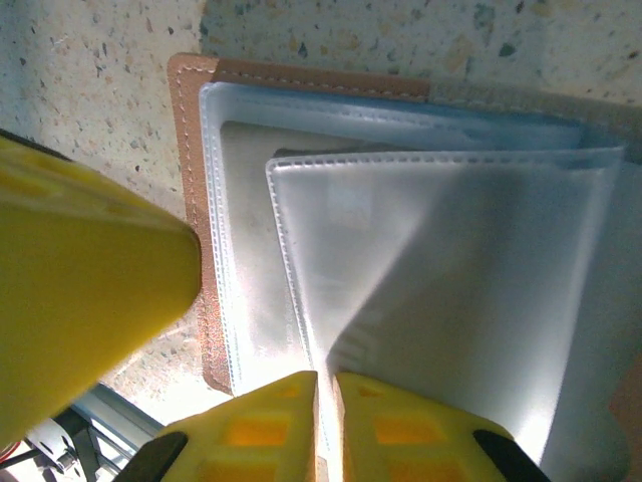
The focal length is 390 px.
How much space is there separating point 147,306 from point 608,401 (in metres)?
0.08

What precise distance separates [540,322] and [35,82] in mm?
155

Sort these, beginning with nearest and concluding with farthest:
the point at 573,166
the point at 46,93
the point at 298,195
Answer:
the point at 573,166, the point at 298,195, the point at 46,93

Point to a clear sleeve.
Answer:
[451,281]

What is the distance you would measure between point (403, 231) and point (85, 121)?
106 millimetres

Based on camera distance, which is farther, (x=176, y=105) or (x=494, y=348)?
(x=176, y=105)

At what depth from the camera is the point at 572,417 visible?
0.07 m

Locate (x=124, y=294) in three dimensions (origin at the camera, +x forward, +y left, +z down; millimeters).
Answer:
(60, 30, 8)

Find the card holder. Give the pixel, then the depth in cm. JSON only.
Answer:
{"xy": [251, 301], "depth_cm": 10.3}

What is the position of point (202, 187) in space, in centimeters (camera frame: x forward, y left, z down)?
(10.5, 3.2, -1.5)

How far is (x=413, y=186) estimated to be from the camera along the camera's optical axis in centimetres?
6.7

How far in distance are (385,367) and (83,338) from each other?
5.6 centimetres

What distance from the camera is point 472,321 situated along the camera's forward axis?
0.234ft

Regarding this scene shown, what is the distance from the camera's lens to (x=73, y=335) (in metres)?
0.05

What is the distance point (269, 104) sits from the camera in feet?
0.25

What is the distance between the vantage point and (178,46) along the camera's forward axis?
0.299 feet

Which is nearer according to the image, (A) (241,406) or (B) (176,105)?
(A) (241,406)

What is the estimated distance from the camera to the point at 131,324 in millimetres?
62

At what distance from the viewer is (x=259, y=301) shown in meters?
0.10
